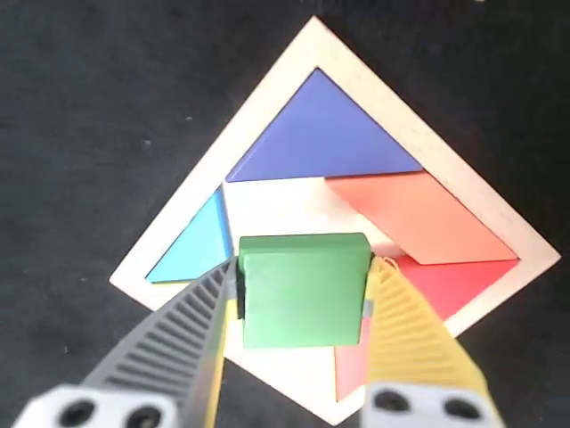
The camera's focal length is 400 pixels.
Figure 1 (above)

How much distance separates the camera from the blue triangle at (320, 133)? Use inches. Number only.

5.1

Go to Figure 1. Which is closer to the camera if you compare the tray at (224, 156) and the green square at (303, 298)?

green square

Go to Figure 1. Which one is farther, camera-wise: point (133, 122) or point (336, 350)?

point (336, 350)

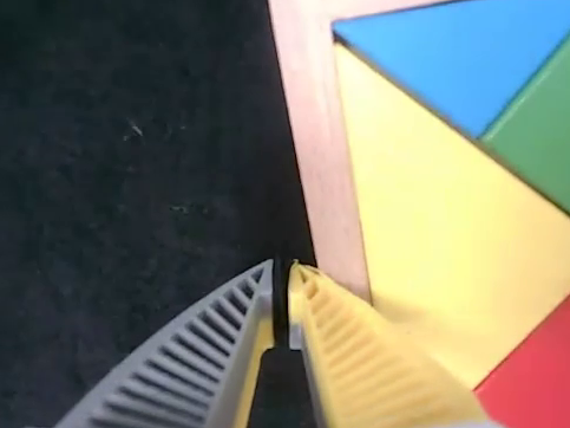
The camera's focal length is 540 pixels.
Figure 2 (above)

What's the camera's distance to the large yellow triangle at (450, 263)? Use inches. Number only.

4.4

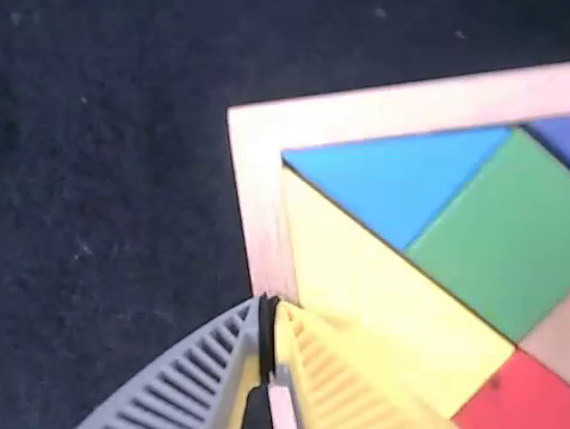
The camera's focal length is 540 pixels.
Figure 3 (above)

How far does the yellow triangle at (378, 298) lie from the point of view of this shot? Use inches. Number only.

4.7

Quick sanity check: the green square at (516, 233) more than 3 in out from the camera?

yes

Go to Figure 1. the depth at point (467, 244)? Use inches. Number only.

5.6

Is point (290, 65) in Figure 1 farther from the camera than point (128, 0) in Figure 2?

yes

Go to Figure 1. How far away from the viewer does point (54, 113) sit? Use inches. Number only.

5.3

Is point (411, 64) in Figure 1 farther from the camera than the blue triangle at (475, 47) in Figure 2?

yes

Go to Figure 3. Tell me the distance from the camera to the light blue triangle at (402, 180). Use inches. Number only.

4.5

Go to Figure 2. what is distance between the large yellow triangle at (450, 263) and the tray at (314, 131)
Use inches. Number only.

1.6

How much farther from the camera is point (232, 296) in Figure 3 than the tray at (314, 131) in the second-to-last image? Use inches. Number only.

0.9

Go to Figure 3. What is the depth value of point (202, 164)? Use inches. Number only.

4.8

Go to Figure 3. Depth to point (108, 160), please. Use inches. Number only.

4.8

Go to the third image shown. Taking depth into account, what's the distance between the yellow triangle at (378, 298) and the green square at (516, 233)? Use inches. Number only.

1.3

